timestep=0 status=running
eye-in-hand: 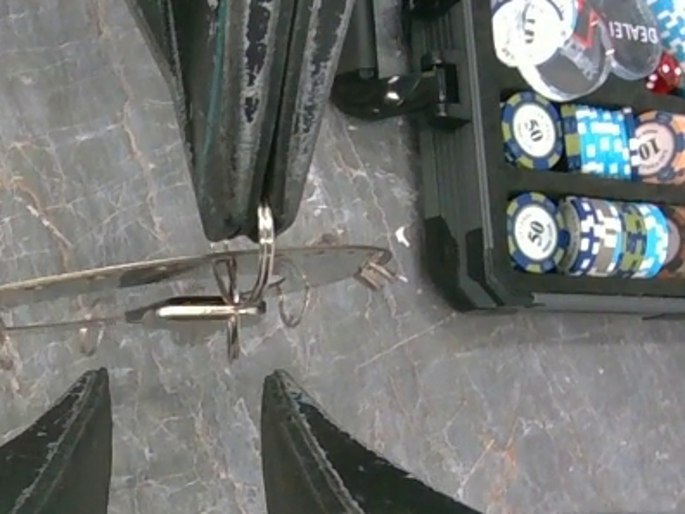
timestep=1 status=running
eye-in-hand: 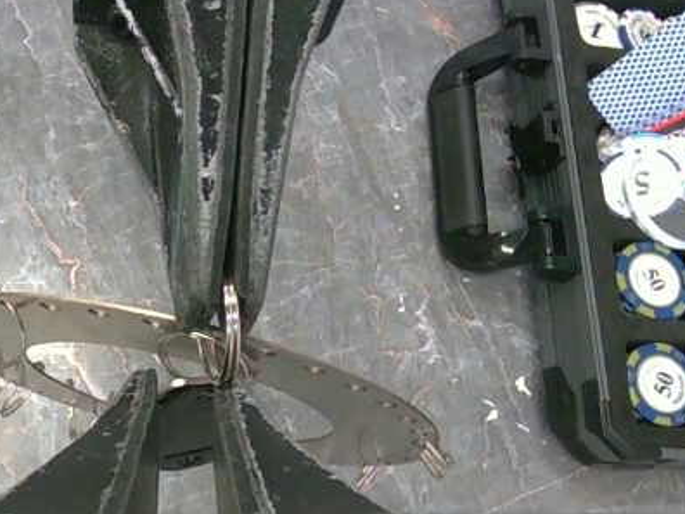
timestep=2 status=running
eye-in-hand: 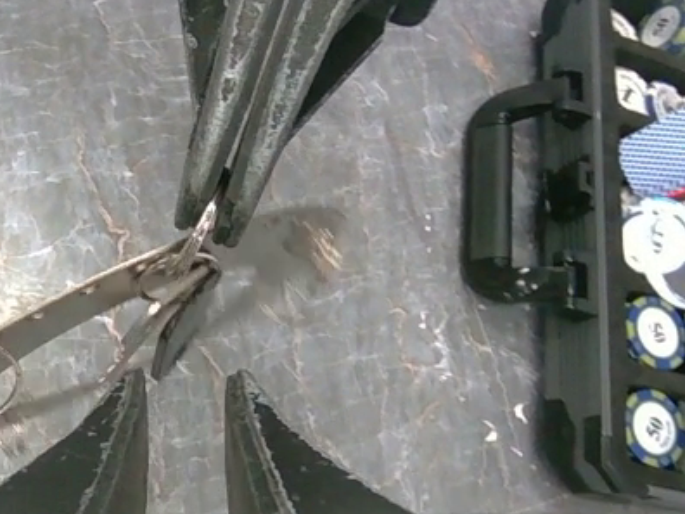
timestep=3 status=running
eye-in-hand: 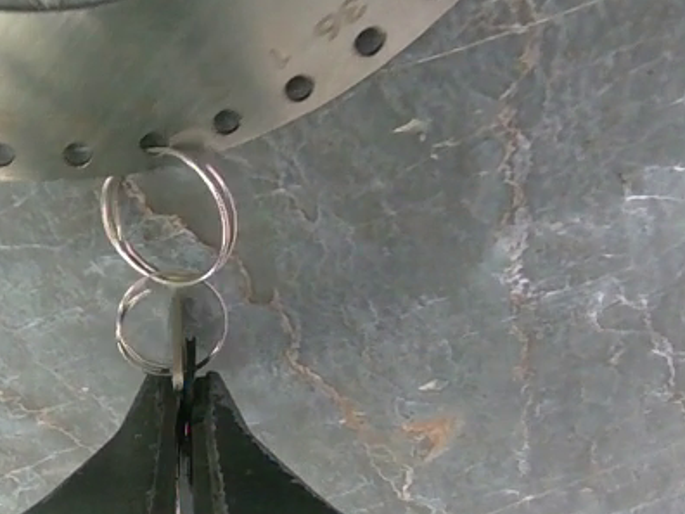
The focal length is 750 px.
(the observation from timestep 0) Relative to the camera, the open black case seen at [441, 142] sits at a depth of 15.6 in.
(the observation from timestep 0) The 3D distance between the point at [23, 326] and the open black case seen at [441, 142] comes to 8.8 in.
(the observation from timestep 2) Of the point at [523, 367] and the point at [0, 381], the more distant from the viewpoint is the point at [523, 367].
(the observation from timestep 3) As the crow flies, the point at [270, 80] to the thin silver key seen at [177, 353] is 2.3 in.
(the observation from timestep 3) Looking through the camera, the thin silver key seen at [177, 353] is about 5.6 in away.
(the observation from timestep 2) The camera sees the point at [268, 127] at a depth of 5.3 in.
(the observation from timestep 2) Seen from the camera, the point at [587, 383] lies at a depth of 16.4 in.
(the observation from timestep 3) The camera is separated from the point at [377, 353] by 6.4 in.
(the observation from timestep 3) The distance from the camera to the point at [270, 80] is 4.4 in.
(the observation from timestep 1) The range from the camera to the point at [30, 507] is 3.0 in.
